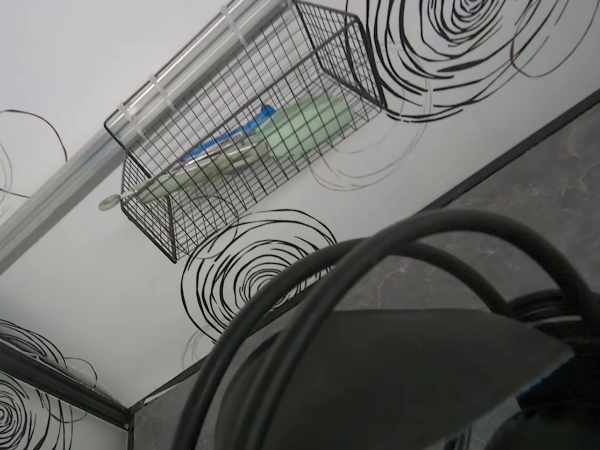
The spot at pixel (100, 325) sits 62.0 cm from the camera.
The camera sees the spot at pixel (233, 145) at a depth of 36.9 cm.
Going straight from the spot at pixel (599, 188) to the spot at pixel (233, 145) covers 49.9 cm.
From the spot at pixel (100, 325) to the spot at pixel (159, 115) it is 41.0 cm.
Between the spot at pixel (146, 420) and the spot at pixel (159, 115), the one lying at greater depth is the spot at pixel (146, 420).
The camera is separated from the spot at pixel (599, 188) by 57.4 cm.
